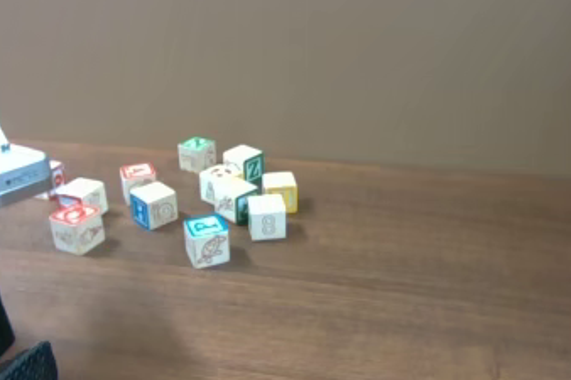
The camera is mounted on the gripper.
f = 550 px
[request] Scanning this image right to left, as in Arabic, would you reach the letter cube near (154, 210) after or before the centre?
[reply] After
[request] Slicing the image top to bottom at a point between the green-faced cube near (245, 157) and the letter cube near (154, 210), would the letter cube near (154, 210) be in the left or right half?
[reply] Left
